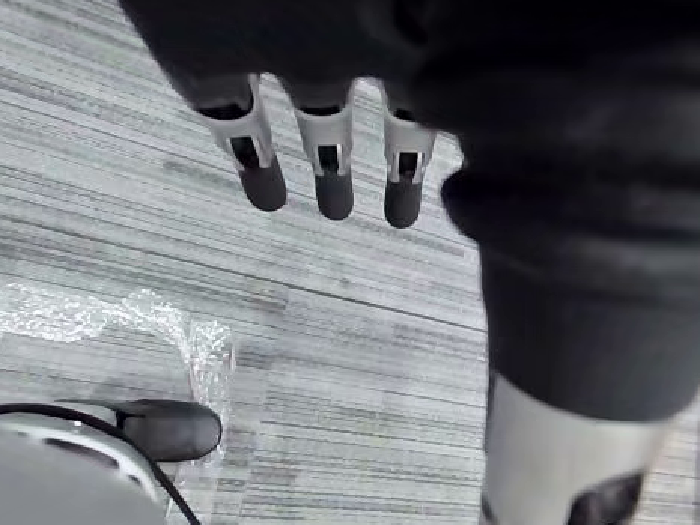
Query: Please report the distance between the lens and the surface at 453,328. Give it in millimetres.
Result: Its depth is about 669 mm.
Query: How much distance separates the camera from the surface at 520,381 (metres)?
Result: Roughly 0.066 m from the viewpoint.
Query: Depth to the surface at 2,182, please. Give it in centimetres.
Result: About 55.4 cm.
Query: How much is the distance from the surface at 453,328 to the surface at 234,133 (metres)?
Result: ~0.590 m
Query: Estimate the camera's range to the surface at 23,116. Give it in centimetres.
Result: 57.0 cm from the camera.
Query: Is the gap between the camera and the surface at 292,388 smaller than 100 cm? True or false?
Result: True.
